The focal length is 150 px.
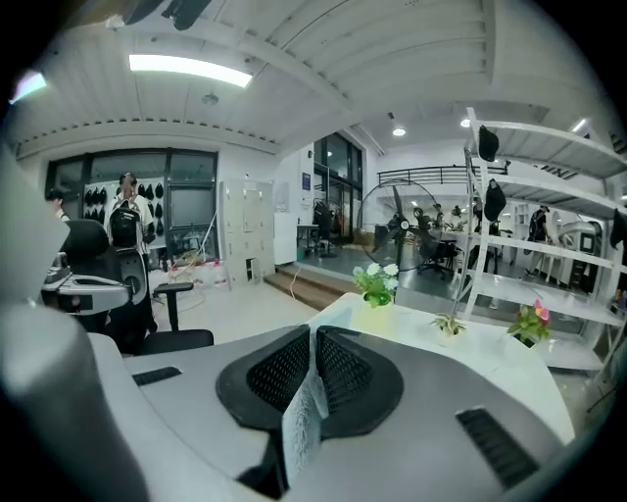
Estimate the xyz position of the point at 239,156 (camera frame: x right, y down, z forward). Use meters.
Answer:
(-1.456, -1.900, 2.395)

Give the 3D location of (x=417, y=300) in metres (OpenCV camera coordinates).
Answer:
(1.285, 0.579, 1.577)

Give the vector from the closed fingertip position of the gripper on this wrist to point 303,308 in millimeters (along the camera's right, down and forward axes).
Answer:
(-137, 647, 1728)

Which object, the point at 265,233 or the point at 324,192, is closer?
the point at 265,233

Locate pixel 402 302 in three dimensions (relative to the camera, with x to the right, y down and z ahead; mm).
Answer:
(1149, 636, 1724)

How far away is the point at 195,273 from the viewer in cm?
192.4

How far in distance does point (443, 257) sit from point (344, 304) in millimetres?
2472

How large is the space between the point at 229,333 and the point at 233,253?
4.451 feet

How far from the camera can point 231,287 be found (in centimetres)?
227.5

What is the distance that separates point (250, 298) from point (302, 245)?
6.743 ft

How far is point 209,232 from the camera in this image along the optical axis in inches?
94.89

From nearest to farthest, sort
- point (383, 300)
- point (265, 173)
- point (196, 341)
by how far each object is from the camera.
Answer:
point (383, 300), point (196, 341), point (265, 173)

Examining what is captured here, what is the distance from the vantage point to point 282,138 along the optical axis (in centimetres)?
259.9

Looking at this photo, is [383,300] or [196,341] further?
[196,341]

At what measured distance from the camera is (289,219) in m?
2.908

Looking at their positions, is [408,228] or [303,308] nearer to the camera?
[408,228]

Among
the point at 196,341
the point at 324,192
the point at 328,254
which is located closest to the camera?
the point at 196,341

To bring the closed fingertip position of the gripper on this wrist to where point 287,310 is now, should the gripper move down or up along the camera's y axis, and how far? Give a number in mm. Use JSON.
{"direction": "down", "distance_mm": 655}

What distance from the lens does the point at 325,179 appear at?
15.073ft

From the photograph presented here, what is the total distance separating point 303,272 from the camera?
8.734 ft

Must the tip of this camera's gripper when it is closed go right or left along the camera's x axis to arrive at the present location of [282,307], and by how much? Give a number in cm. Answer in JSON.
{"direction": "left", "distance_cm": 40.6}

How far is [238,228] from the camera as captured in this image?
2.250 m

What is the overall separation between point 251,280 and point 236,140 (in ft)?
8.729

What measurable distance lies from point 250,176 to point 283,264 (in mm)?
1910

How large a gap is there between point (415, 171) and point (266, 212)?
680.3 centimetres

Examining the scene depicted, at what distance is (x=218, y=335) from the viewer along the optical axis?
121.5 cm

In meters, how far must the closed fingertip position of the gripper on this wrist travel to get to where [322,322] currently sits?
0.339
